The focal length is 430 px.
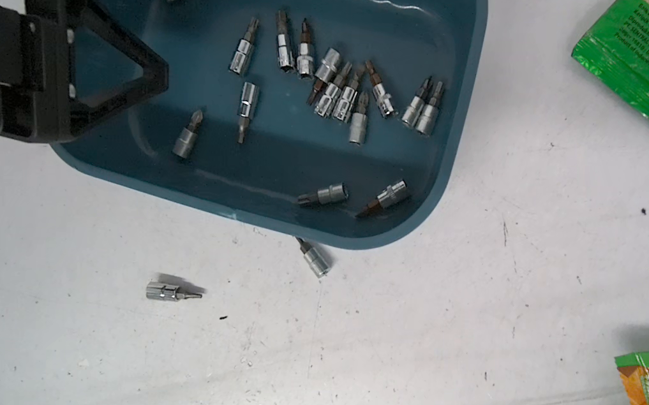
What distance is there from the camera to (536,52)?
261mm

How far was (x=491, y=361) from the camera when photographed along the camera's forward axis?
25.2cm

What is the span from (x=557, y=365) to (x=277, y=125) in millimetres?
235

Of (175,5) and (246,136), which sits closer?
(246,136)

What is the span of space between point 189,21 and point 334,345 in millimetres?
235

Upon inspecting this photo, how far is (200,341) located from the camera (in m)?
0.313

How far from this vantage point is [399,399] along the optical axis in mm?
267

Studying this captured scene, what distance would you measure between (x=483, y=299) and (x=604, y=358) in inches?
3.19

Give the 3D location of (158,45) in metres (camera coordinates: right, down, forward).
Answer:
(-0.113, -0.102, 0.342)

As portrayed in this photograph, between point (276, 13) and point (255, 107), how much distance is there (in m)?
0.061

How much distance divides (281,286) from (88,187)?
0.161 m

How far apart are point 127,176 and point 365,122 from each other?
0.467 ft

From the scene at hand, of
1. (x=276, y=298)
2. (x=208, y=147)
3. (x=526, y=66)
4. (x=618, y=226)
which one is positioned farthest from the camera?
(x=208, y=147)

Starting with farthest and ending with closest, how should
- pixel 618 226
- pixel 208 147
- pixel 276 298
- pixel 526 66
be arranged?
pixel 208 147
pixel 276 298
pixel 526 66
pixel 618 226

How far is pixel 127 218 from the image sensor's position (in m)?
0.339

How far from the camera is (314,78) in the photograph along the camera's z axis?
30.3 cm

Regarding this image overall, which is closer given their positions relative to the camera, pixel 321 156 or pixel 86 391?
pixel 321 156

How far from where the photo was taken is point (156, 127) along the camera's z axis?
0.336 meters

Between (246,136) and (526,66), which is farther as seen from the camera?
(246,136)

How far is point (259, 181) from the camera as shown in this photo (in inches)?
12.17

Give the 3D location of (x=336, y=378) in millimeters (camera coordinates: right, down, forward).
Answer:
(9, 110, 281)

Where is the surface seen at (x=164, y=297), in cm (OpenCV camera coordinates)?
(-10.9, 6.4, 32.1)

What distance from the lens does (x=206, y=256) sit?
1.042 ft
